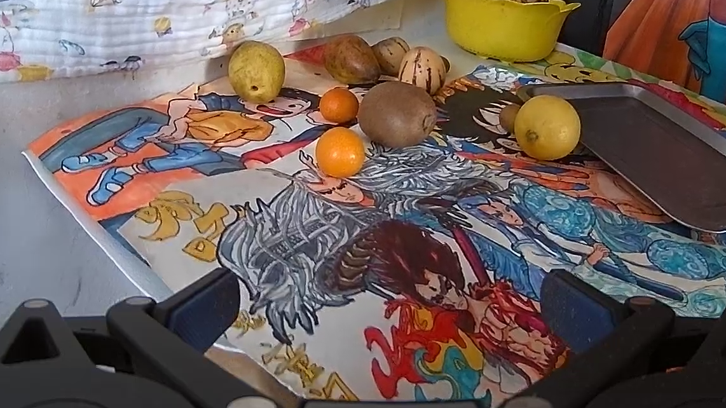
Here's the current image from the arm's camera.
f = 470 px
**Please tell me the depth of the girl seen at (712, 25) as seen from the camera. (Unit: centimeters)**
Its depth is about 79.1cm.

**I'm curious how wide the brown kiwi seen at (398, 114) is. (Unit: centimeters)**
Probably around 5.9cm.

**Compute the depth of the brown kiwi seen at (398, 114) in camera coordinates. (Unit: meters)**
About 0.353m from the camera.

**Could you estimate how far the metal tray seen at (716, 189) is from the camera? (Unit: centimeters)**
The camera is 36.1cm from the metal tray seen at (716, 189).

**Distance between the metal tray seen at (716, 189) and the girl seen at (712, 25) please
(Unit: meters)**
It comes to 0.646m.

